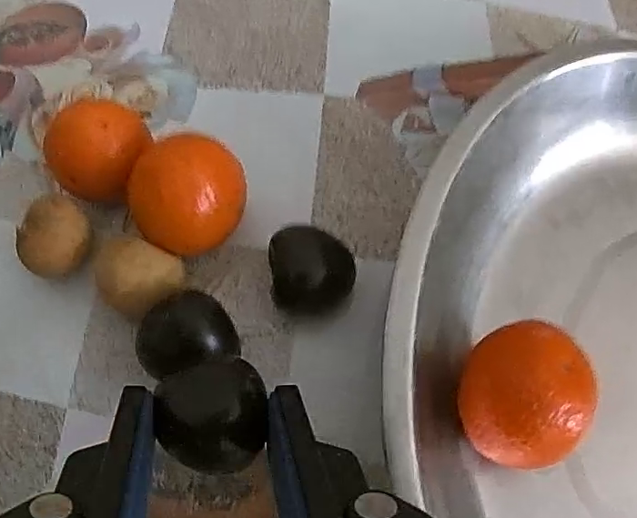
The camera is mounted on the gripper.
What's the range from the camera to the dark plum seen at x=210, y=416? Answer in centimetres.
11.1 centimetres
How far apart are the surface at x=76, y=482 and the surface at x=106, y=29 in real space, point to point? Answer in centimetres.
19.2 centimetres
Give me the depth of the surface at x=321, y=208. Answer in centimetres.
18.0 centimetres
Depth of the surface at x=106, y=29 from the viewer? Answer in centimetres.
21.0 centimetres
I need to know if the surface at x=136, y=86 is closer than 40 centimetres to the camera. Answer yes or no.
yes
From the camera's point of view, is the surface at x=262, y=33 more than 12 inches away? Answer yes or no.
no
